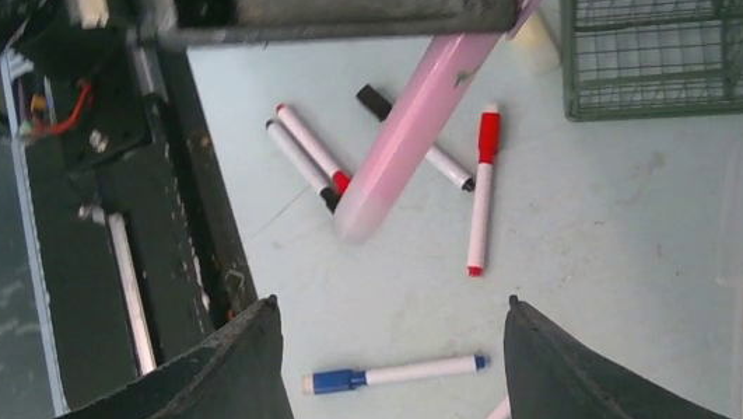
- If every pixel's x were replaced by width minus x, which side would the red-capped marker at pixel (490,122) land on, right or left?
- Left
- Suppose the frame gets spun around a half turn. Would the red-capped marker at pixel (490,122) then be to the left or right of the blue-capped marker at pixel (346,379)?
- Left
